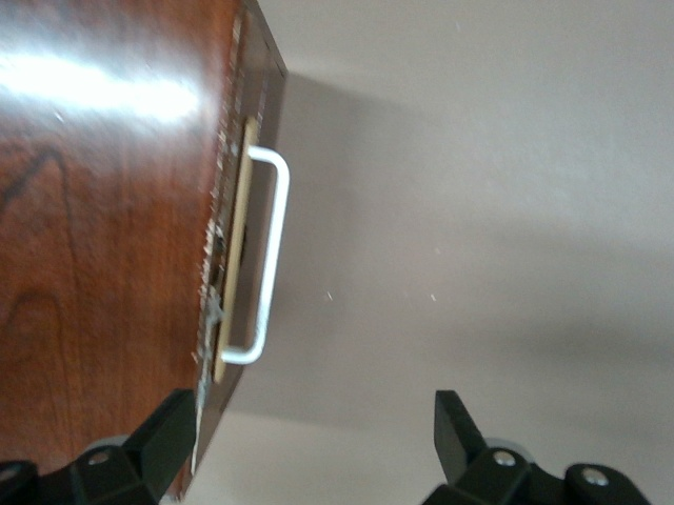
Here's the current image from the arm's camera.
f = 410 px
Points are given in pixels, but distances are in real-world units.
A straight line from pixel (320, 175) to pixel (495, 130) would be 19.7 centimeters long.
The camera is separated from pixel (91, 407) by 26.9 centimeters.
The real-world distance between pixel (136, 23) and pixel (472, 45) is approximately 33.6 centimeters.
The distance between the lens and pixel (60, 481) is 10.2 centimeters.
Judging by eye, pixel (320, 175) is 45.1 centimeters from the camera.
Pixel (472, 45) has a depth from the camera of 42.7 centimeters.
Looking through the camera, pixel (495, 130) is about 44.4 centimeters away.
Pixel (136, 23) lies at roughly 22.7 centimeters from the camera.
